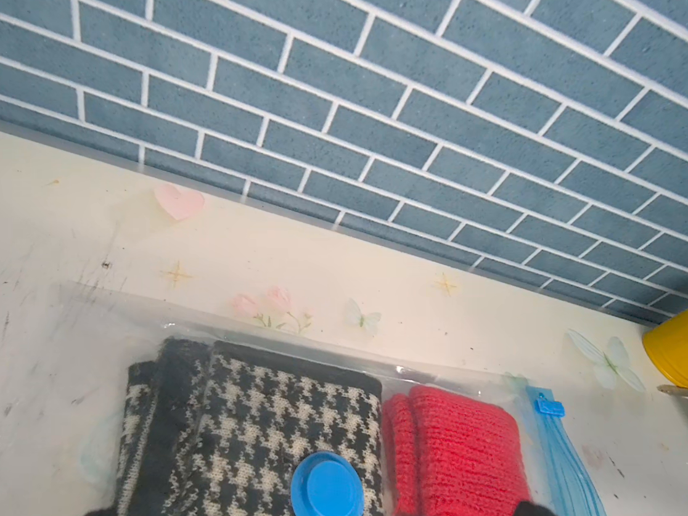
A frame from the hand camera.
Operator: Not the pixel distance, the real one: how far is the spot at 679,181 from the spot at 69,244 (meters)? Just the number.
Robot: 0.65
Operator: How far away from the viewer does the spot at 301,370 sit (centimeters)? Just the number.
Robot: 33
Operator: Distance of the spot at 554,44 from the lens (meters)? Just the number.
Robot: 0.40
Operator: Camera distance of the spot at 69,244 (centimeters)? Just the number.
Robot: 35
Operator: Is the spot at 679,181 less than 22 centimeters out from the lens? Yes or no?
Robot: no
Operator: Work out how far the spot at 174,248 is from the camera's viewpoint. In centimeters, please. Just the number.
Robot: 40
